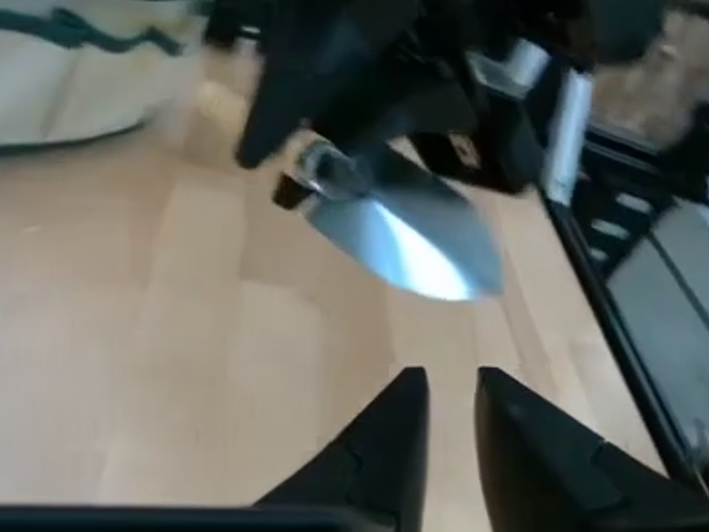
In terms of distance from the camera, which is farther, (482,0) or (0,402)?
(0,402)

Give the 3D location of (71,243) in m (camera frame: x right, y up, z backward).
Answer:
(-0.151, 0.012, -0.324)

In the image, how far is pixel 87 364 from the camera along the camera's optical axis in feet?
0.904

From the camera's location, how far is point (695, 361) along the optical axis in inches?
79.04

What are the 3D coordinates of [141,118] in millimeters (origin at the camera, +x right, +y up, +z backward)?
(-141, 98, -403)

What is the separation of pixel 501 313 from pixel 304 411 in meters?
0.182

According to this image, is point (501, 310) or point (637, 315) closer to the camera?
point (501, 310)

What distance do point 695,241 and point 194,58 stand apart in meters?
2.903

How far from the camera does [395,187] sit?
0.677 feet

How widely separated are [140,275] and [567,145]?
0.445m

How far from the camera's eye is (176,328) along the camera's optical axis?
0.308 meters

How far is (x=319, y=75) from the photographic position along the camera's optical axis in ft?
0.613

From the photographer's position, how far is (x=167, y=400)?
27.6 centimetres

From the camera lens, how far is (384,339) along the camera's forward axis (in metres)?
0.356

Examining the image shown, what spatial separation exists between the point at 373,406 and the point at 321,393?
0.230m

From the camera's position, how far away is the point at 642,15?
18.4 cm

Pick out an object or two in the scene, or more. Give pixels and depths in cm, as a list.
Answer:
- trowel (402, 239): 19.9 cm

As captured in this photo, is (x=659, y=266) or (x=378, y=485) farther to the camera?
(x=659, y=266)
